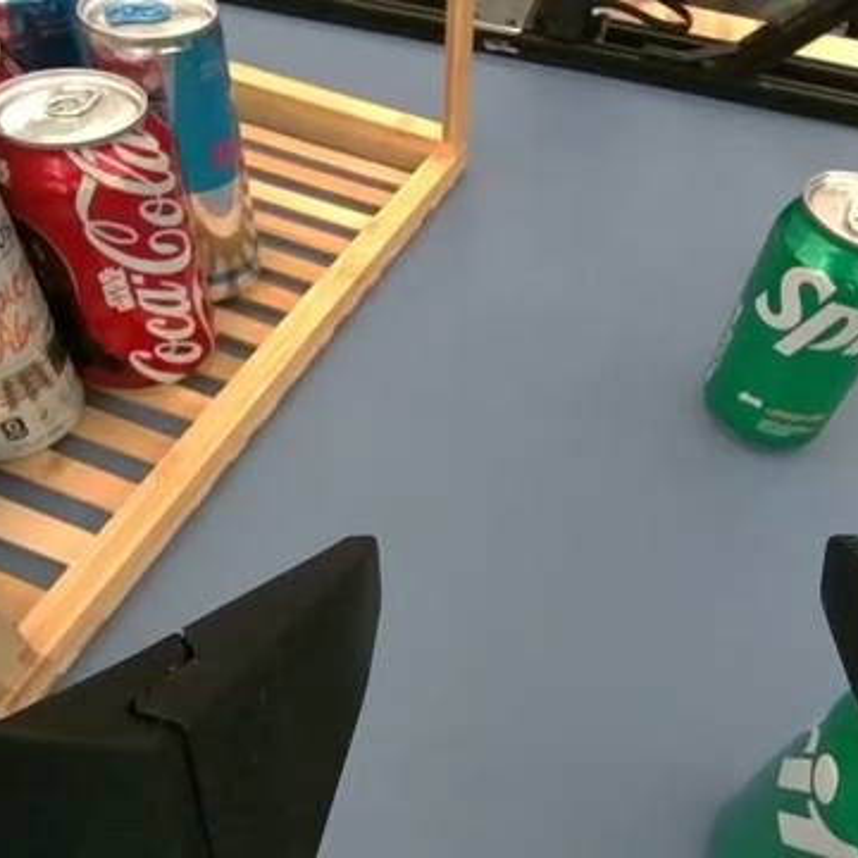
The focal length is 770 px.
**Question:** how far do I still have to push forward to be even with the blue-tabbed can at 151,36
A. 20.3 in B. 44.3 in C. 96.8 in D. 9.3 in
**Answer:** D

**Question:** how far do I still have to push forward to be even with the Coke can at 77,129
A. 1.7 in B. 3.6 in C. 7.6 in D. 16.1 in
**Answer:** C

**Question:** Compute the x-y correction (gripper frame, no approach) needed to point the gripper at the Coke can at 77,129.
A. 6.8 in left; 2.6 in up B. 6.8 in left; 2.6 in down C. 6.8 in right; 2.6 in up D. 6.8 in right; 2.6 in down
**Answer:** A

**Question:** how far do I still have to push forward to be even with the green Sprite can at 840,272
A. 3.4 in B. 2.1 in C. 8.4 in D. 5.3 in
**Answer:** C

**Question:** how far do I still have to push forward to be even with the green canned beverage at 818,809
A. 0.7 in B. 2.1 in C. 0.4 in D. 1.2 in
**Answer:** B

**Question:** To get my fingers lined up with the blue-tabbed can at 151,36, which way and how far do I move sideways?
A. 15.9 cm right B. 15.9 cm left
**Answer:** B

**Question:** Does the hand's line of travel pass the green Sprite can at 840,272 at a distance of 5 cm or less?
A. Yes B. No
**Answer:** B

